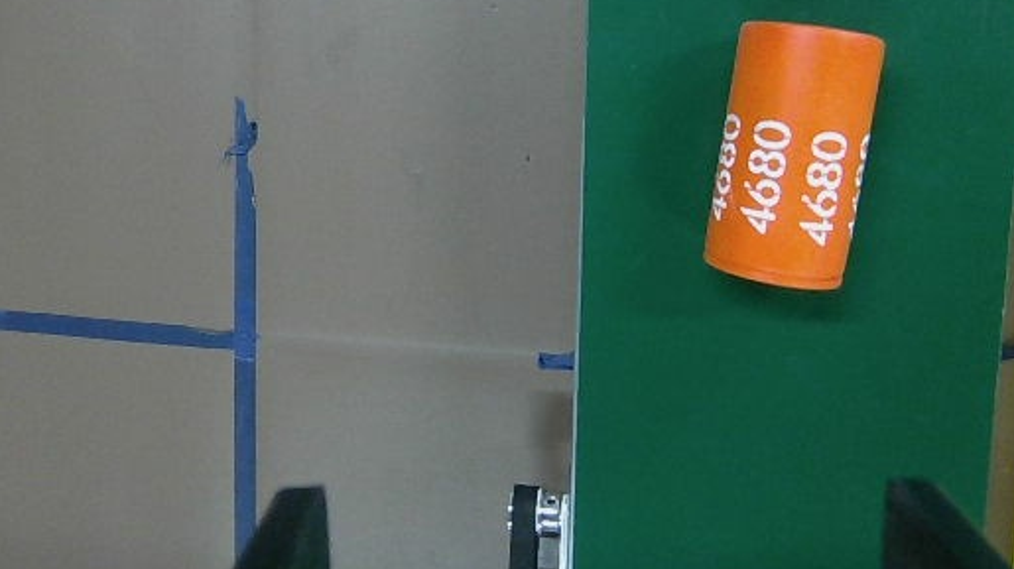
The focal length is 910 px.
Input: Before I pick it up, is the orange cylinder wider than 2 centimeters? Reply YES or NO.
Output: YES
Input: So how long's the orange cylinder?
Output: 8.3 centimeters
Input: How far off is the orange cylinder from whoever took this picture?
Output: 28.7 centimeters
